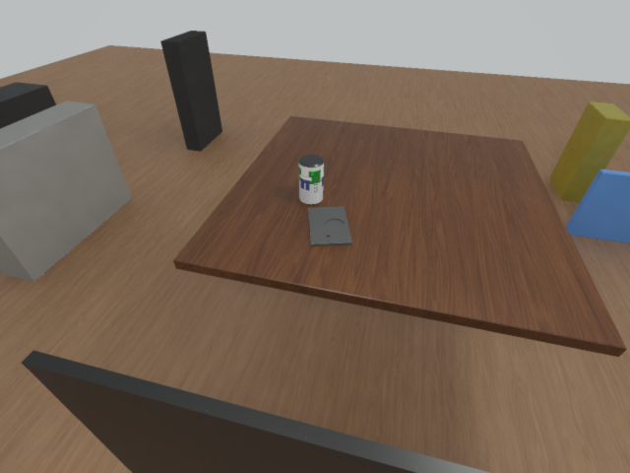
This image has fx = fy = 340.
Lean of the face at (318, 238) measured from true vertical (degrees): 88
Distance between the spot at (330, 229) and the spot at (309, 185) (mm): 134
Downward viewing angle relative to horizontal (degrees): 40
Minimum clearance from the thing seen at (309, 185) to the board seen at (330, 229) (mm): 19
